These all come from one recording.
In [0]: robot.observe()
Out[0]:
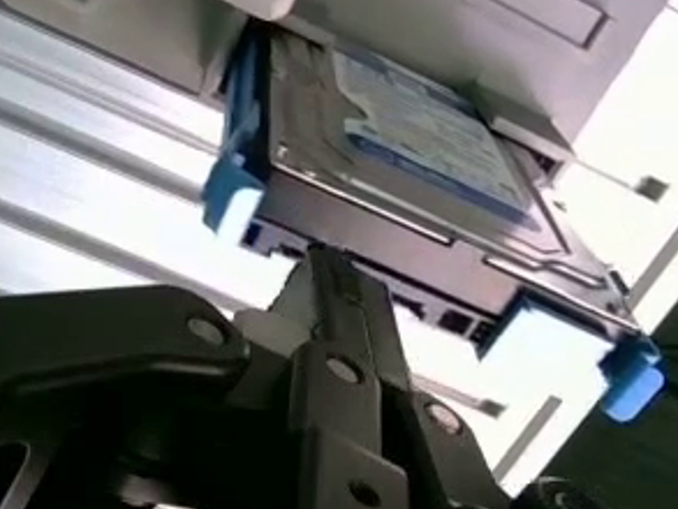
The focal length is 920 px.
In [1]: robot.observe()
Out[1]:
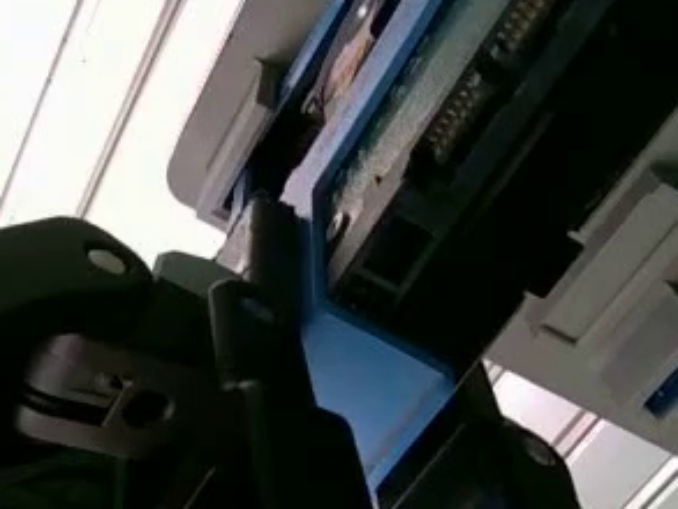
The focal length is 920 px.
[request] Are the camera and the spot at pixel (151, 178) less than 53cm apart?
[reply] yes
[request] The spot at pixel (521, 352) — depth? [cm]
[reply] 29.1
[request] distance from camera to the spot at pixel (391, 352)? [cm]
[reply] 11.7
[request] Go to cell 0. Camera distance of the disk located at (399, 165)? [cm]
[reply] 23.9
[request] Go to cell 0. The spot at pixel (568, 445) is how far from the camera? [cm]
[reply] 146.1
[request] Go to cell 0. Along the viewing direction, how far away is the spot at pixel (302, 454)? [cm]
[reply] 9.4
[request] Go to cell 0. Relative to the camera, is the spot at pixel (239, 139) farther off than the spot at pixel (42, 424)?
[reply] yes
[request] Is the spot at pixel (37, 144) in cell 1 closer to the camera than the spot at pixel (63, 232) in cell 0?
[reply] yes
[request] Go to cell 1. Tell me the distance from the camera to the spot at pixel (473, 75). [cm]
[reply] 11.0
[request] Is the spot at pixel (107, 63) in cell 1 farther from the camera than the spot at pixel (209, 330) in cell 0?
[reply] yes
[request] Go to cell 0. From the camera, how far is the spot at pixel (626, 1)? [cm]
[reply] 34.0
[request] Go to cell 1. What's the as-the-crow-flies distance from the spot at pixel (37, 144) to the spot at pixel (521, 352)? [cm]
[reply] 16.0
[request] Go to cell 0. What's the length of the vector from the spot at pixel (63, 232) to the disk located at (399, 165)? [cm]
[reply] 18.4
